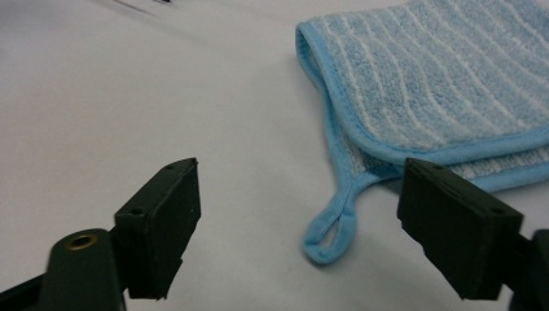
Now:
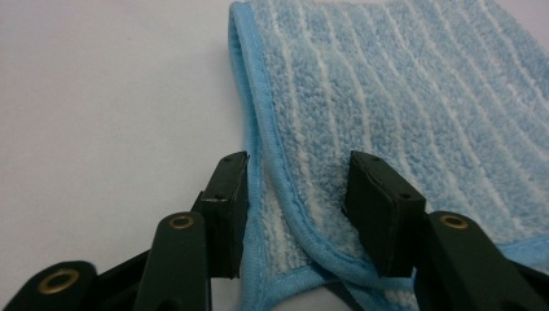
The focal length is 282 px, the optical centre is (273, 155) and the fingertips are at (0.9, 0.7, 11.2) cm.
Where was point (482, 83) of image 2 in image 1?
[488, 41]
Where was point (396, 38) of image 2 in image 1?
[416, 25]
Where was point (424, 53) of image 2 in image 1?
[439, 30]
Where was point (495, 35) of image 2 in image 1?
[498, 5]
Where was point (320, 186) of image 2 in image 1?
[372, 115]
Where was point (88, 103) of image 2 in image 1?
[203, 107]
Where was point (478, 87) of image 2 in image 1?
[485, 44]
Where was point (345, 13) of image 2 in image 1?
[375, 15]
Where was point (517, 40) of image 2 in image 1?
[517, 4]
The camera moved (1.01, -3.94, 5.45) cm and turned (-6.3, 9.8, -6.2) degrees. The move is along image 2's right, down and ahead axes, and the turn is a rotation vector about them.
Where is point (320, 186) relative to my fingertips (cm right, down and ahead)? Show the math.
In image 1: (372, 115)
Lens distortion: small
Without the rotation = (372, 115) rotated by (6.3, -9.8, 6.2) degrees = (327, 93)
Disparity in y = 93 − 186 = -93 px
Pixels from centre = 93 − 155 = -62 px
Depth = (focal length × move down − pixels from centre × move ahead) ÷ disparity = (282 × (-3.94) − (-62) × 5.45) ÷ (-93) = (-1111.08 − (-337.9)) ÷ (-93) = -773.18 ÷ (-93) = 8.3 cm
Right of the camera = (x − centre x) × depth ÷ focal length = (320 − 273) × 8.3 ÷ 282 = 1.4 cm
Down from the camera = (y − centre y) × depth ÷ focal length = (186 − 155) × 8.3 ÷ 282 = 0.9 cm
From the fingertips = (right, down, depth) − fingertips = (1.4, 0.9, 8.3) − (0.9, 0.7, 11.2) = (0.5, 0.2, -2.9) cm
Between the fingers? maybe
